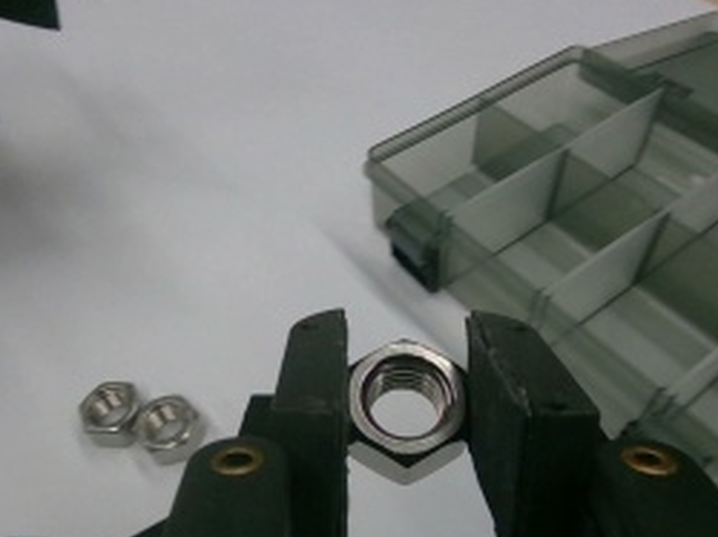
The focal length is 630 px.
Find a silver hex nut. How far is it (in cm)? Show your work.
Pixel: (107, 406)
Edge pixels: (109, 383), (109, 446)
Size in pixels = 446 - 383 = 63 px
Real size: about 2.3 cm
Depth = focal length * real size / size in pixels = 630 * 2.3 / 63 = 23.0 cm
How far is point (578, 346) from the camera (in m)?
0.199
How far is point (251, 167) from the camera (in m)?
0.319
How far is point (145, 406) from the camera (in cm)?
22.1
